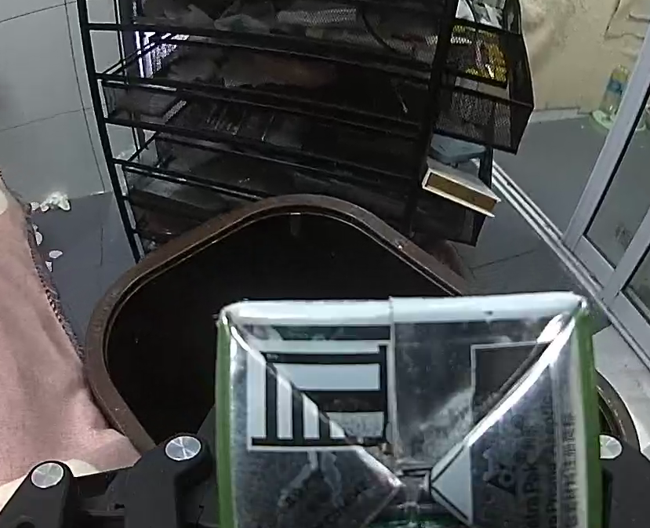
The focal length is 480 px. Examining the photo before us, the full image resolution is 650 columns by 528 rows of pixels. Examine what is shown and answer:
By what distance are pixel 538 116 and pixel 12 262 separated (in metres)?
1.830

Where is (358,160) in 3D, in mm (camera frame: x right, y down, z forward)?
(40, -125, 574)

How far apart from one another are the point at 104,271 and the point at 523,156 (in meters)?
1.353

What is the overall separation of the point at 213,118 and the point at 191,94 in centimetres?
5.0

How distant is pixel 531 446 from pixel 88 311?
1.155 metres

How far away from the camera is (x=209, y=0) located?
49.0 centimetres

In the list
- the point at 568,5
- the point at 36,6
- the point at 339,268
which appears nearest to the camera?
the point at 339,268

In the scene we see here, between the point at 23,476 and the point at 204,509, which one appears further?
the point at 23,476

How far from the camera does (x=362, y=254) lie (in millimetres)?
336

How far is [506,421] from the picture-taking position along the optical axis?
2.71 inches

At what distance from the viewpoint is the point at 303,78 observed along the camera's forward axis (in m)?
0.553

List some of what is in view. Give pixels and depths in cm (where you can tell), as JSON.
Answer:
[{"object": "green drink carton", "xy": [406, 460], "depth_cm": 6.8}, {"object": "black wire rack", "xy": [277, 52]}, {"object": "dark brown trash bin", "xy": [206, 273], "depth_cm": 32.0}]

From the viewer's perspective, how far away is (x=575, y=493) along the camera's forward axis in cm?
6.2

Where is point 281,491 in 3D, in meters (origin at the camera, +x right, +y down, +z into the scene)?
(-0.008, 0.035, 0.068)

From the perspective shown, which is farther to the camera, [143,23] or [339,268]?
[143,23]

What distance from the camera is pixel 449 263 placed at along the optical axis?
45.39 inches

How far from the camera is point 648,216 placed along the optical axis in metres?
0.878

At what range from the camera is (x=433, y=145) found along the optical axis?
65.9 centimetres
